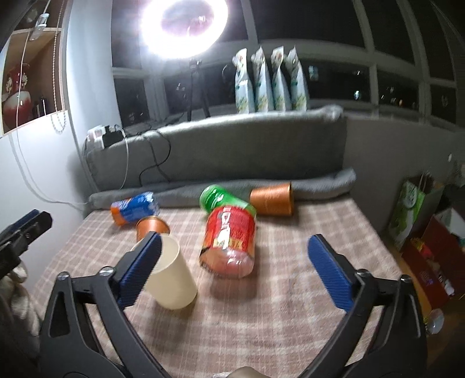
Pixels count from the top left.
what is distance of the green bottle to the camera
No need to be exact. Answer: 36cm
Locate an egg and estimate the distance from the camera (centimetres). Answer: I don't see an egg.
